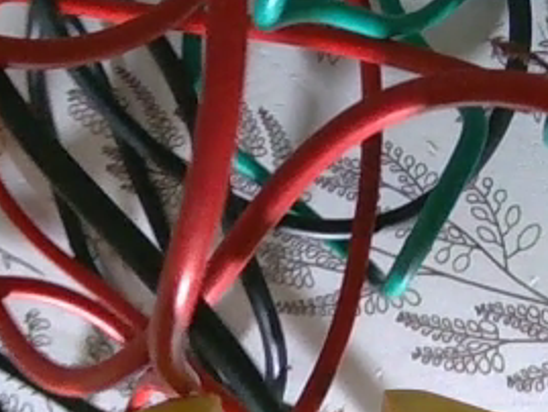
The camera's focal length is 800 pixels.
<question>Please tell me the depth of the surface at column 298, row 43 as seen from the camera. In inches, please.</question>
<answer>4.6 inches.</answer>
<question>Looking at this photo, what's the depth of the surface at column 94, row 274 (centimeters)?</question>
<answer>15.2 centimeters.</answer>
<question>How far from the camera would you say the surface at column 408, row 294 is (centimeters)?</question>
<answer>13.5 centimeters.</answer>
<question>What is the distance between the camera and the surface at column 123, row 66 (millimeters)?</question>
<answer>142 millimeters.</answer>
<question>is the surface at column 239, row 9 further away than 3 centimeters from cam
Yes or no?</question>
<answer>Yes.</answer>
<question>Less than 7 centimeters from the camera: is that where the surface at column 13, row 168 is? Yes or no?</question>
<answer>No.</answer>
